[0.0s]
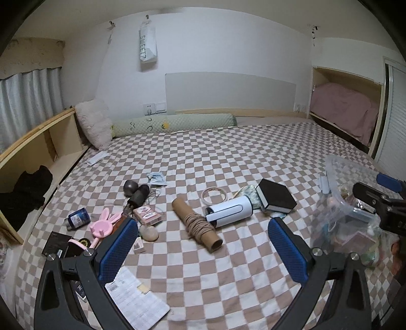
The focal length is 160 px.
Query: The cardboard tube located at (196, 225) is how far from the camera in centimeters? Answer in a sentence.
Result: The picture puts the cardboard tube located at (196, 225) at a depth of 38.1 cm.
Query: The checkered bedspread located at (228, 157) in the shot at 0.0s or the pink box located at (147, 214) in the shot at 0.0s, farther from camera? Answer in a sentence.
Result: Seen from the camera, of the checkered bedspread located at (228, 157) in the shot at 0.0s and the pink box located at (147, 214) in the shot at 0.0s the further one is the checkered bedspread.
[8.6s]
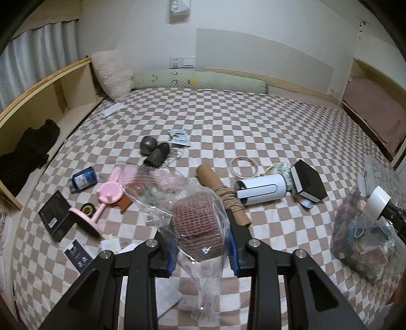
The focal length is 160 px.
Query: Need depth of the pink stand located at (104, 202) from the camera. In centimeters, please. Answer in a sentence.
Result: Relative to the camera, the pink stand located at (104, 202) sits at a depth of 33.4 cm.
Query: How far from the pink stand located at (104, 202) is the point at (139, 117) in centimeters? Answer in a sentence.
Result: A string stretched from the point at (139, 117) to the pink stand located at (104, 202) would measure 42.9 cm.
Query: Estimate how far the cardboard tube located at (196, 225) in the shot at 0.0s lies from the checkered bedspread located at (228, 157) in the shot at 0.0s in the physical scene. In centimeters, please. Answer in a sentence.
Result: Measured point to point, the checkered bedspread located at (228, 157) in the shot at 0.0s and the cardboard tube located at (196, 225) in the shot at 0.0s are 43.7 cm apart.
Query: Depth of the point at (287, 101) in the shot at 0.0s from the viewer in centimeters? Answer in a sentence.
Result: From where the picture was taken, the point at (287, 101) in the shot at 0.0s is about 117.2 cm away.
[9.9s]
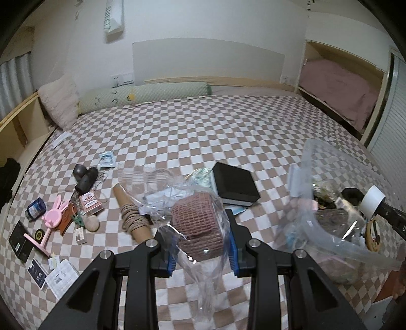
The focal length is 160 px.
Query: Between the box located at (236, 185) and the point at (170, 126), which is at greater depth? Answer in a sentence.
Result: Depth comparison of the box located at (236, 185) and the point at (170, 126): the farther is the point at (170, 126).
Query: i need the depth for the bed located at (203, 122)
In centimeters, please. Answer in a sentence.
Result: The camera is separated from the bed located at (203, 122) by 69.2 cm.
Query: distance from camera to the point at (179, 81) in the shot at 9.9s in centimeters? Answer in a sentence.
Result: Relative to the camera, the point at (179, 81) in the shot at 9.9s sits at a depth of 93.5 cm.
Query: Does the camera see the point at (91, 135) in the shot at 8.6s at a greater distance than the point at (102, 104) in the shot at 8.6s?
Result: no
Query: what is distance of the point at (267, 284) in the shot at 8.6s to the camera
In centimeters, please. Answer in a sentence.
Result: Measured from the camera, the point at (267, 284) in the shot at 8.6s is 4.7 cm away.
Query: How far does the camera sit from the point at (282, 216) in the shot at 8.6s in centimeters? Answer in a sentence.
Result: Looking through the camera, the point at (282, 216) in the shot at 8.6s is about 35.0 cm away.
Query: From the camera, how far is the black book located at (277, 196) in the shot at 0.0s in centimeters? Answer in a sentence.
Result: The camera sees the black book located at (277, 196) in the shot at 0.0s at a depth of 43.9 cm.
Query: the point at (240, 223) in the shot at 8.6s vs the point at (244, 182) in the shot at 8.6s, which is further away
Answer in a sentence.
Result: Between the point at (244, 182) in the shot at 8.6s and the point at (240, 223) in the shot at 8.6s, the one that lies farther from the camera is the point at (244, 182) in the shot at 8.6s.
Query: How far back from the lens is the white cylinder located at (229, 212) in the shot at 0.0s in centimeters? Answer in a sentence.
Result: The camera is separated from the white cylinder located at (229, 212) in the shot at 0.0s by 40.7 cm.
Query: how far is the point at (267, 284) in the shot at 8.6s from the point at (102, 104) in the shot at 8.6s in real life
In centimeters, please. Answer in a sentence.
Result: The segment joining the point at (102, 104) in the shot at 8.6s and the point at (267, 284) in the shot at 8.6s has a length of 98.1 cm.
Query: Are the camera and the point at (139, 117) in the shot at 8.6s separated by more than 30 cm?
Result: yes
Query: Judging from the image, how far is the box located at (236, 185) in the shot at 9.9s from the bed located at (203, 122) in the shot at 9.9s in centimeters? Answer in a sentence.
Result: Measured point to point, the box located at (236, 185) in the shot at 9.9s and the bed located at (203, 122) in the shot at 9.9s are 41.9 cm apart.
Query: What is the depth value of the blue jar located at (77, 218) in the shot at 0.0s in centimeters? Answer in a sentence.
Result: The blue jar located at (77, 218) in the shot at 0.0s is at a depth of 36.8 cm.
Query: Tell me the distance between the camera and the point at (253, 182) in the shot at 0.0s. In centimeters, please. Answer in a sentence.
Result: The distance from the camera to the point at (253, 182) in the shot at 0.0s is 58.0 cm.
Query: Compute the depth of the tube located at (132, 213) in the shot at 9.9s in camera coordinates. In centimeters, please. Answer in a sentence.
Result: The range from the camera to the tube located at (132, 213) in the shot at 9.9s is 31.9 cm.
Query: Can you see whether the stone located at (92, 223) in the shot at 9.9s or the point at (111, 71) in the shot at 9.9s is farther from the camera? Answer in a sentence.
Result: Looking at the stone located at (92, 223) in the shot at 9.9s and the point at (111, 71) in the shot at 9.9s, the one further back is the point at (111, 71) in the shot at 9.9s.
